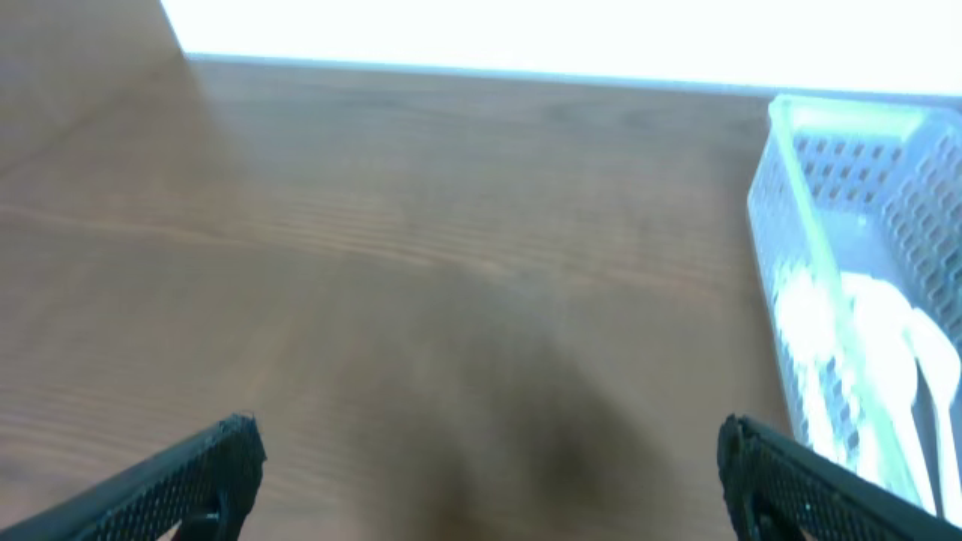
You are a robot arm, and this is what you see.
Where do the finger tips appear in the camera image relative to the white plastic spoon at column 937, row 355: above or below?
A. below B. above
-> A
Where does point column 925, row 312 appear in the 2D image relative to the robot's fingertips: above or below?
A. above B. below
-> A
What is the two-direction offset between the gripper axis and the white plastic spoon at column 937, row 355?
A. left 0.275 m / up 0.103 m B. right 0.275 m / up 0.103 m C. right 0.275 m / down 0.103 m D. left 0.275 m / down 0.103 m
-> C
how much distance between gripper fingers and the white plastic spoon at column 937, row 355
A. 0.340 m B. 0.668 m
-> A
